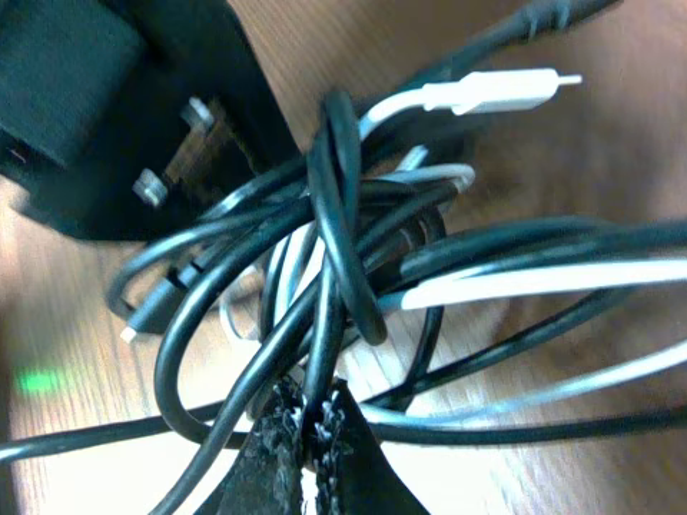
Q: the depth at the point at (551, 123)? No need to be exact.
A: approx. 17 cm
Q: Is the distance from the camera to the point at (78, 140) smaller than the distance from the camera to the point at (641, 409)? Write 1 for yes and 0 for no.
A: 1
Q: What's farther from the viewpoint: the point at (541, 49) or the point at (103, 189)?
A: the point at (541, 49)
